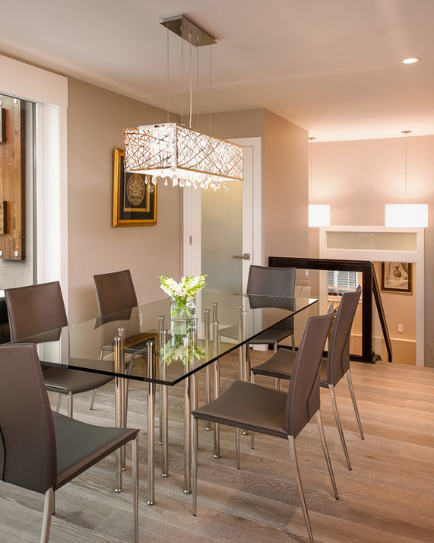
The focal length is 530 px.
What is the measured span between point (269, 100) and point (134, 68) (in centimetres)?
144

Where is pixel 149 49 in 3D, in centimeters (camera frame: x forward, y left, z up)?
(338, 43, 141)

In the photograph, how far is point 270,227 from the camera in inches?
211

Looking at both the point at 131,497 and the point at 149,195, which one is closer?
the point at 131,497

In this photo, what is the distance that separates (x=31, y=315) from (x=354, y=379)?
266 cm

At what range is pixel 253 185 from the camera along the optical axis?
515 centimetres

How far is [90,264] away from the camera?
426 cm

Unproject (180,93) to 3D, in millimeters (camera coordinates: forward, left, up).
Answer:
(4611, 319, 1544)

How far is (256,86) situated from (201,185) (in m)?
1.23

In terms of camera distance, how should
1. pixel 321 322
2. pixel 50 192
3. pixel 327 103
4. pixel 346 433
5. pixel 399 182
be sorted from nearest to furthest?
pixel 321 322 → pixel 346 433 → pixel 50 192 → pixel 327 103 → pixel 399 182

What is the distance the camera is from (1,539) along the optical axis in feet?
6.89

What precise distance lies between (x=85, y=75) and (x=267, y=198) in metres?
2.10

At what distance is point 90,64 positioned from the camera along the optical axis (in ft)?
12.2

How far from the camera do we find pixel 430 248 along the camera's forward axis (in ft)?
21.8

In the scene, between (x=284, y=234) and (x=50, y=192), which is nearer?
(x=50, y=192)

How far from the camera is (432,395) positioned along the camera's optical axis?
12.9 feet

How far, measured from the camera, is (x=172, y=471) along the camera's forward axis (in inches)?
107

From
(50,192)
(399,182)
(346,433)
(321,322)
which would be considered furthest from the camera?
(399,182)

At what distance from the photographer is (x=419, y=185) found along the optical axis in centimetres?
673

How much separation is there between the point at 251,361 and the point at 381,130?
11.2 feet

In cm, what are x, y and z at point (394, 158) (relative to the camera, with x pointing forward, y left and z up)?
(687, -230, 146)

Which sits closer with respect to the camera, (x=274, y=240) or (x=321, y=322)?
(x=321, y=322)

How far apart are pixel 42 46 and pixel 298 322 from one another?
268cm
